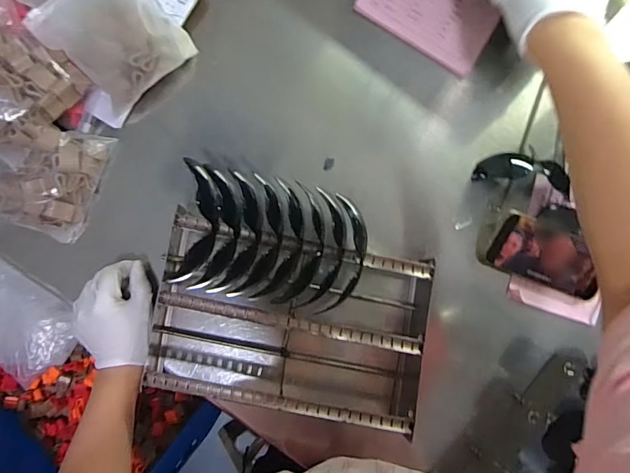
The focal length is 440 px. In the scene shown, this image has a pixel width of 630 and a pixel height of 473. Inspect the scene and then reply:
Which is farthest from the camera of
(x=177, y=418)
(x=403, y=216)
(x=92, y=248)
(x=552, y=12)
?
(x=403, y=216)

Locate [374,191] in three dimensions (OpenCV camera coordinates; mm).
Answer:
(103, -78, 775)

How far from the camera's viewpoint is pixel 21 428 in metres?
0.760

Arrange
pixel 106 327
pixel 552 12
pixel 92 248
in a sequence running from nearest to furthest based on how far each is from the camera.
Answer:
pixel 552 12
pixel 106 327
pixel 92 248

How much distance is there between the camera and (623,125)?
1.071ft

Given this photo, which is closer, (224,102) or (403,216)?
(224,102)

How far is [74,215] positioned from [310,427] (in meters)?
0.410

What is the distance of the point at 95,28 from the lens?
1.622 feet

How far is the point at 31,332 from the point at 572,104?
0.745 m

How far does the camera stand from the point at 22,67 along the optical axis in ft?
1.595

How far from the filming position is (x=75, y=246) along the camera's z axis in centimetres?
54.4

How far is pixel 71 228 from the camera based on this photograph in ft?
1.740

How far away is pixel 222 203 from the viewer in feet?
1.587

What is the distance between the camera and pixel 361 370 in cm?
55.7

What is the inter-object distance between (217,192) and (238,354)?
0.202 m

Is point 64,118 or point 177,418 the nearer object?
point 64,118

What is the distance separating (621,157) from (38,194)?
0.572 metres

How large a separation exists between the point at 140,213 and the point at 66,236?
0.289 ft

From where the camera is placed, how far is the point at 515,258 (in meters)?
0.571

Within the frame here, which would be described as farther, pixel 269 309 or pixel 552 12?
pixel 269 309

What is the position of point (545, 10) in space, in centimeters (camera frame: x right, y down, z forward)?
(19.9, -19.6, 38.4)

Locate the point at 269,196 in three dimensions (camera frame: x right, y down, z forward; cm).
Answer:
(-5.1, -4.5, 49.5)

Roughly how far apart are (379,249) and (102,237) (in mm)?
455
